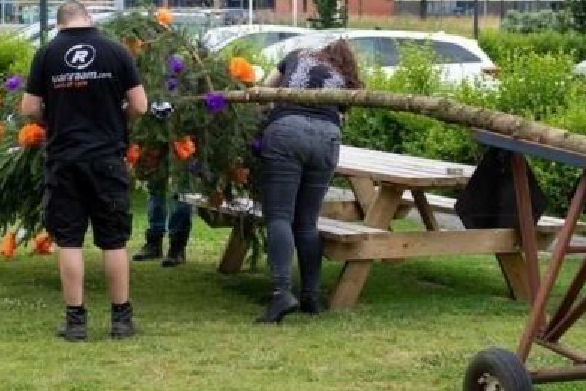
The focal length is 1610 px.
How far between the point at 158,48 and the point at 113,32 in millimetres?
295

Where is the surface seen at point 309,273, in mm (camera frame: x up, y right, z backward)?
(-447, 94, -9212)

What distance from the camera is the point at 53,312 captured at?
9.02 meters

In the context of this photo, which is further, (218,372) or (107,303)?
(107,303)

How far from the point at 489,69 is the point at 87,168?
48.1 ft

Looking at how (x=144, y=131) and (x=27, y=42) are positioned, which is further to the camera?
(x=27, y=42)

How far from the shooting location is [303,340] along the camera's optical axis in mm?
8385

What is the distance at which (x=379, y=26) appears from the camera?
45.7 m

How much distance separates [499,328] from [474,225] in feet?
5.38

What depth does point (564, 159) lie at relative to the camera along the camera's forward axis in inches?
253

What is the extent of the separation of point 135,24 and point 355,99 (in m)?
1.76

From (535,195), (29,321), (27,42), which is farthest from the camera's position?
(27,42)

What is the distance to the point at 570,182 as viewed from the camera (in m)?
12.2

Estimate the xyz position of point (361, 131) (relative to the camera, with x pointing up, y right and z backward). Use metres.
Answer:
(0.60, 0.64, -14.85)

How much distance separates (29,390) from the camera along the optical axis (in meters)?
7.05

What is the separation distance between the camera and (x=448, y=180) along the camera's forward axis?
9353 millimetres

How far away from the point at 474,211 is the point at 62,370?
205 centimetres

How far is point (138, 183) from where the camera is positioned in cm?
930

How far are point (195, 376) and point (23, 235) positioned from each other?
2.80 metres

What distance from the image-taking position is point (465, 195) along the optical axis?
24.1 ft

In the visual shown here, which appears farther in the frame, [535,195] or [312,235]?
[312,235]

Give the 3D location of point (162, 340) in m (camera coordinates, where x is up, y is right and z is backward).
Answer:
(-0.75, -0.67, -8.28)

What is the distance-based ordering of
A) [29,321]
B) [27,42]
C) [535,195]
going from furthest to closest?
[27,42]
[29,321]
[535,195]
